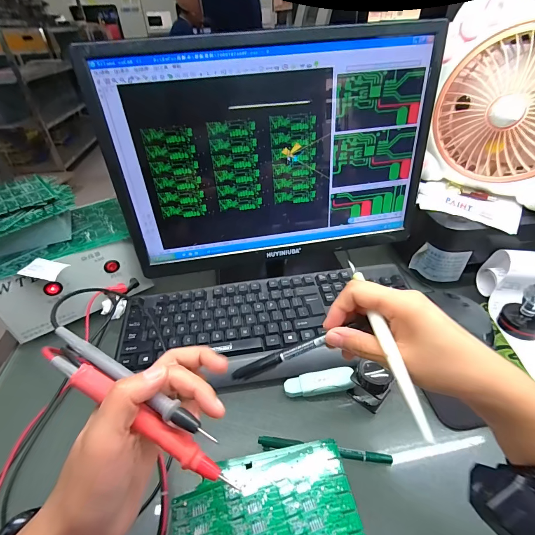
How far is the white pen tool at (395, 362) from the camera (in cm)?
22.6
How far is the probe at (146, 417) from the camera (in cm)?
18.9
